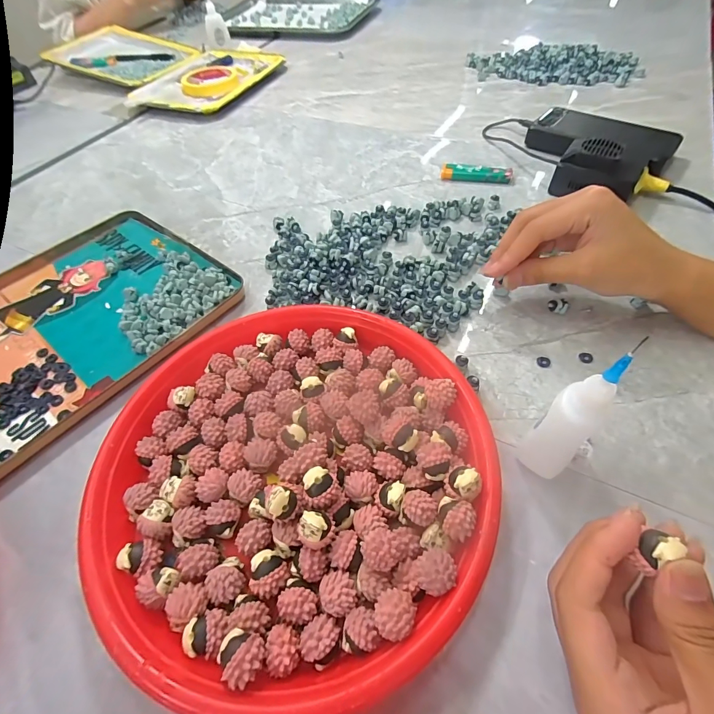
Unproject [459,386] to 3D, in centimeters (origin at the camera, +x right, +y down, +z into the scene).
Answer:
(6.6, 1.9, 24.4)

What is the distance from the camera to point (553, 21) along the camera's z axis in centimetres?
80.1

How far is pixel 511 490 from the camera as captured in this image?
0.230 meters

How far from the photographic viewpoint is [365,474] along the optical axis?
0.223 meters

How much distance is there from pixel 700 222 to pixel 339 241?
359 mm

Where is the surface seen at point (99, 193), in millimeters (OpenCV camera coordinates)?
(-330, -209, 482)

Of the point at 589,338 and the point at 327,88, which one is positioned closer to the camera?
the point at 589,338

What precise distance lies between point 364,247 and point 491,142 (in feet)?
0.909

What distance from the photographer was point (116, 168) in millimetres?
517

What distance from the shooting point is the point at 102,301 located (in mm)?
355

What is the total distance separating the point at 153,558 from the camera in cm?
20.6

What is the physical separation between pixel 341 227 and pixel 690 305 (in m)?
0.295

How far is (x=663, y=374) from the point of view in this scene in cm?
27.2

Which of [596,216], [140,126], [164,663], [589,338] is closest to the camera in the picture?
[164,663]

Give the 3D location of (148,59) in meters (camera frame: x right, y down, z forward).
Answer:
(-0.424, -0.605, 0.765)

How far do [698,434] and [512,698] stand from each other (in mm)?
197

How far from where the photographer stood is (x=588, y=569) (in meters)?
0.155

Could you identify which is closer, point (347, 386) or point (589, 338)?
point (347, 386)

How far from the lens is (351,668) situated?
0.558 feet

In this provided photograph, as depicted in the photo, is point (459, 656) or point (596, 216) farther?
point (596, 216)

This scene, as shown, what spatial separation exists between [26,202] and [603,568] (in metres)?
0.685

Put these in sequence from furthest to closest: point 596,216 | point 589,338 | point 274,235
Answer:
point 274,235 > point 589,338 > point 596,216

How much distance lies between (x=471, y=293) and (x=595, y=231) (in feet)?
0.324
